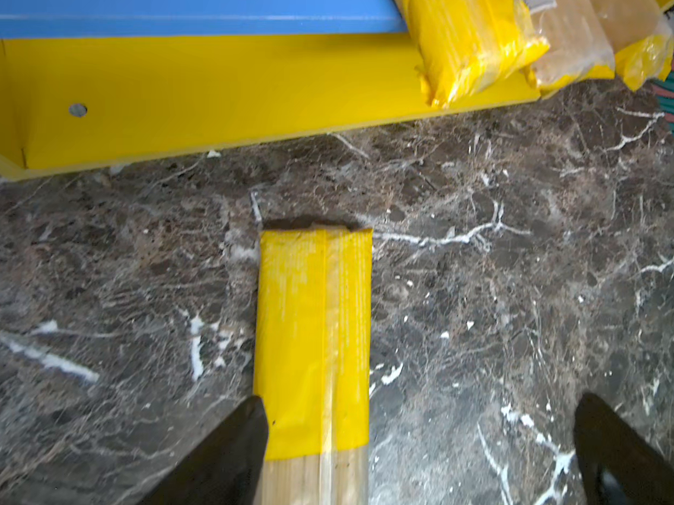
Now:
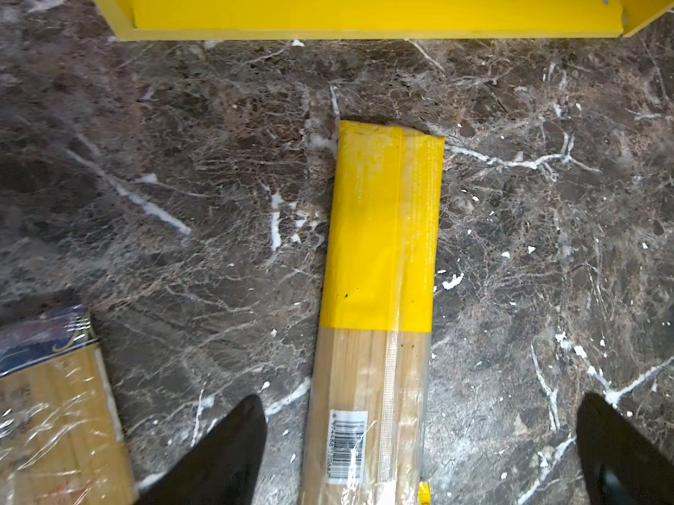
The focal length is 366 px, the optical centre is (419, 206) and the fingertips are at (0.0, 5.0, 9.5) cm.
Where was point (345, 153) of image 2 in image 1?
[267, 267]
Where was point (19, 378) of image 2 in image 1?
out of view
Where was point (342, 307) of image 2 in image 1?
[270, 436]
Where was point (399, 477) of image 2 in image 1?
out of view
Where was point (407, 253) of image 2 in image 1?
[337, 363]
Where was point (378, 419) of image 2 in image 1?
out of view
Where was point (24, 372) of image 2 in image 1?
out of view
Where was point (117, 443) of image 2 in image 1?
out of view
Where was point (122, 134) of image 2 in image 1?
[14, 284]
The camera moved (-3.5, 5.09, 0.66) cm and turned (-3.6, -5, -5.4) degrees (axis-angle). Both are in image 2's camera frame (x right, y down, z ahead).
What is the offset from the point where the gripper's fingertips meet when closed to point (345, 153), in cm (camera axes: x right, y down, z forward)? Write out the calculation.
In image 1: (267, 267)
Lens distortion: small, but non-square pixels can throw off triangulation
Estimated depth ~ 26.5 cm
Right of the camera ~ -5.3 cm
Down from the camera ~ -3.6 cm
Offset = (right, down, depth) - fingertips = (-5.3, -3.6, 26.5) - (0.0, 5.0, 9.5) = (-5.3, -8.6, 17.0) cm
Would closing now pinch that exact spot? no
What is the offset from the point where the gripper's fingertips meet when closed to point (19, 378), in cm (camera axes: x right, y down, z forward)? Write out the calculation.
In image 1: out of view, so can't triangulate
Estimated depth ~ 18.2 cm
Right of the camera ~ -20.0 cm
Down from the camera ~ 8.1 cm
Offset = (right, down, depth) - fingertips = (-20.0, 8.1, 18.2) - (0.0, 5.0, 9.5) = (-20.0, 3.1, 8.7) cm
Would closing now pinch that exact spot? no
